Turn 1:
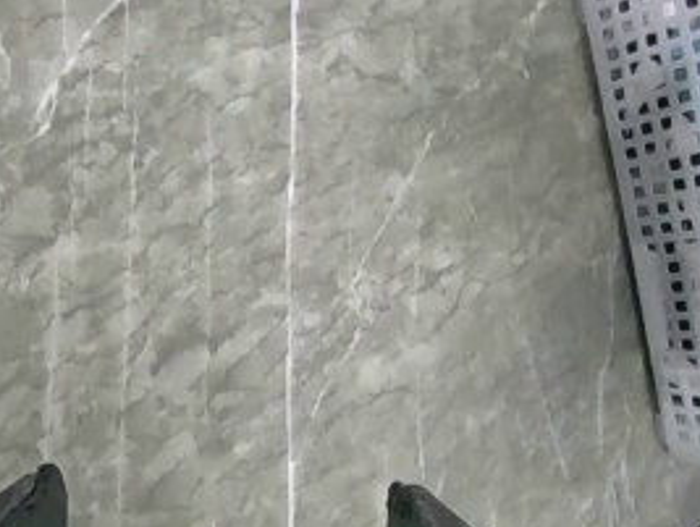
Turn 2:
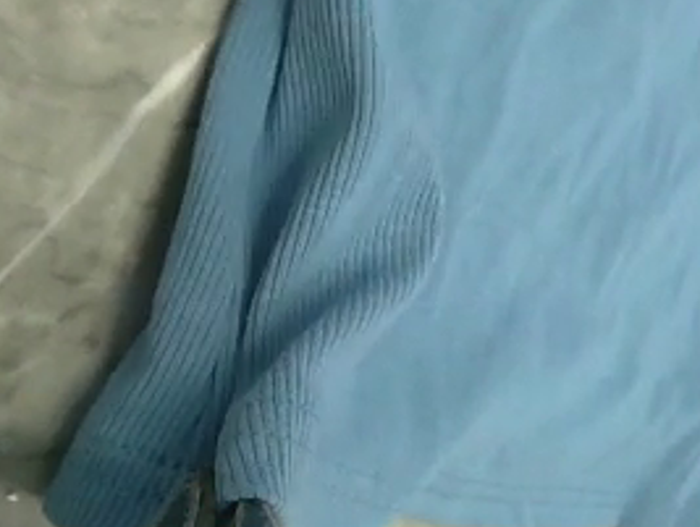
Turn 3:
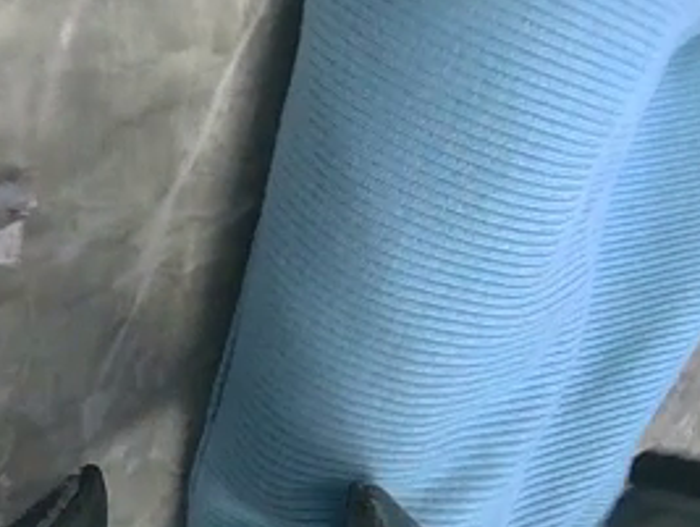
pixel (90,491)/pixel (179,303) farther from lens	Pixel (179,303).
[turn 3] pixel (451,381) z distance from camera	15.6 cm.
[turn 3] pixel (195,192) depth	14.9 cm.
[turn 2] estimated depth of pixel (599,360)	32.0 cm.
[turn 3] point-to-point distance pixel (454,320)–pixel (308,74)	4.1 cm.
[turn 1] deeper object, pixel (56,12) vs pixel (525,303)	Pixel (525,303).
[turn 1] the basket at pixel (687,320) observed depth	55.4 cm.
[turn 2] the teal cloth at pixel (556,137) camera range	26.3 cm.
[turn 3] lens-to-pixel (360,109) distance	14.3 cm.
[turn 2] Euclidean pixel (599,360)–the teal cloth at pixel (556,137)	8.7 cm.
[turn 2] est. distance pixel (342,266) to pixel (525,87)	7.7 cm.
